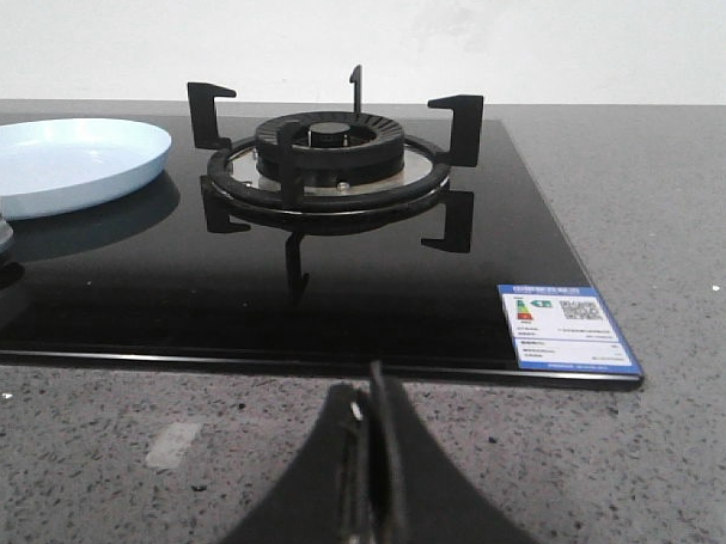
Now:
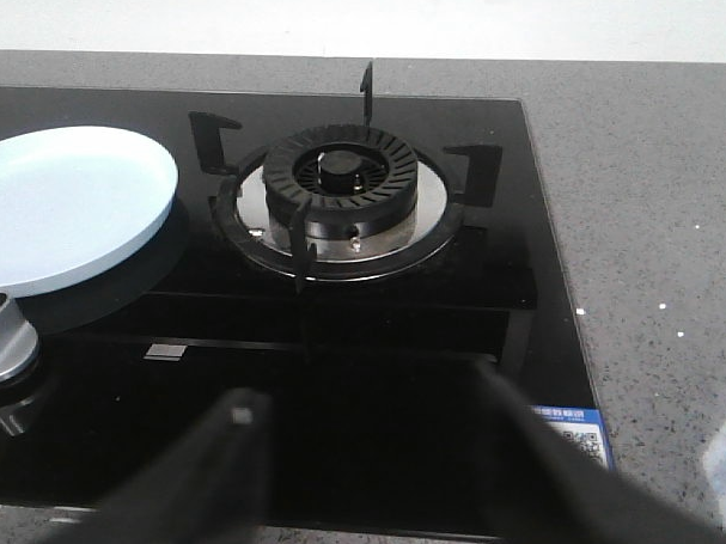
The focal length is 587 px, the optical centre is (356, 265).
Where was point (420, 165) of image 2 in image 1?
[406, 146]
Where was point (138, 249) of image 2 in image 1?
[126, 191]
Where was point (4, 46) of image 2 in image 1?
[21, 96]
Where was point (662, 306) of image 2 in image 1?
[651, 235]
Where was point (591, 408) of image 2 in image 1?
[586, 286]
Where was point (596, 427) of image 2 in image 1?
[593, 298]
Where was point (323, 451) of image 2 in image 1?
[304, 316]
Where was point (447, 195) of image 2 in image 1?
[433, 161]
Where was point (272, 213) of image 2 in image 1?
[262, 173]
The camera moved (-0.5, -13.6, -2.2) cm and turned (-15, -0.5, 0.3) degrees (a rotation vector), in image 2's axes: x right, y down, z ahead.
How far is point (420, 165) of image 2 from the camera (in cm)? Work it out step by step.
In image 1: (406, 146)
Lens distortion: small
Corrected for the turn = (406, 146) rotated by (15, 0.5, -0.3) degrees = (415, -28)
Shift in y = -28 - 165 = -193 px
Pixels from centre = -28 - 265 = -293 px
Depth = (focal length * move down - pixels from centre * move ahead) / shift = (587 * (-13.6) - (-293) * (-2.2)) / (-193) = (-7983.2 - 644.6) / (-193) = -8627.8 / (-193) = 44.7 cm
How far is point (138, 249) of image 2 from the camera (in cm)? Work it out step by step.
In image 1: (126, 191)
Lens distortion: small
Corrected for the turn = (126, 191) rotated by (15, 0.5, -0.3) degrees = (115, 28)
Shift in y = 28 - 249 = -221 px
Pixels from centre = 28 - 265 = -237 px
Depth = (focal length * move down - pixels from centre * move ahead) / shift = (587 * (-13.6) - (-237) * (-2.2)) / (-221) = (-7983.2 - 521.4) / (-221) = -8504.6 / (-221) = 38.5 cm
